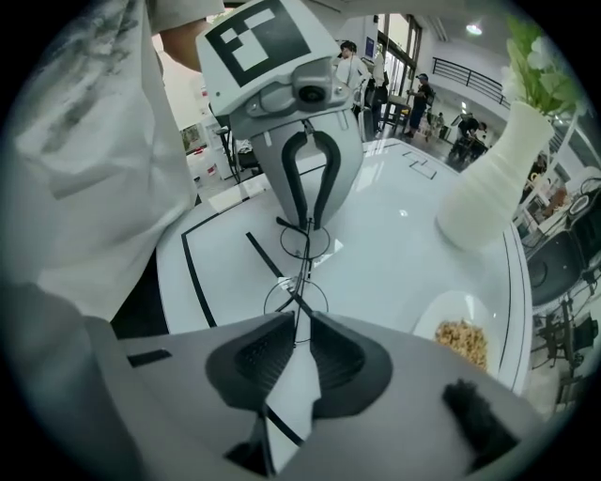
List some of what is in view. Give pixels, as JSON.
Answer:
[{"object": "glasses", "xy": [297, 299]}, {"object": "plate", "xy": [461, 343]}]

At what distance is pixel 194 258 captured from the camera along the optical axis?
148mm

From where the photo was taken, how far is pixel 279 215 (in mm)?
187

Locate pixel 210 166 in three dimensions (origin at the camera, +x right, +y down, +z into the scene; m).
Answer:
(-1.362, -1.109, 1.722)

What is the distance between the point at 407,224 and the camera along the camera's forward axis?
0.578 ft

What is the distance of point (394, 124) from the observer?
2747mm

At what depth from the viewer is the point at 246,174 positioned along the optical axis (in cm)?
162.5

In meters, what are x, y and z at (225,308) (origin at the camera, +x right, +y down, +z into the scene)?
(-0.074, 0.064, 0.117)

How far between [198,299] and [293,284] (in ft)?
0.33

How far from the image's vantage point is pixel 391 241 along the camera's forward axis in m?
0.16

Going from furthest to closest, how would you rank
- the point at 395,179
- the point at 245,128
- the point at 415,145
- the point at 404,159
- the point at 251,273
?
the point at 415,145, the point at 404,159, the point at 395,179, the point at 251,273, the point at 245,128

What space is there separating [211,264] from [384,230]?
21.7cm

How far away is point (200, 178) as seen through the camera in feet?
5.44

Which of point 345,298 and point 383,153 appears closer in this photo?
point 345,298

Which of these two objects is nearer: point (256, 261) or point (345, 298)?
point (345, 298)

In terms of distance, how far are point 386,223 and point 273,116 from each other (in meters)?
0.18

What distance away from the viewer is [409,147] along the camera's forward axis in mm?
407

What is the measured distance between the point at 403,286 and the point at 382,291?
2.6 cm
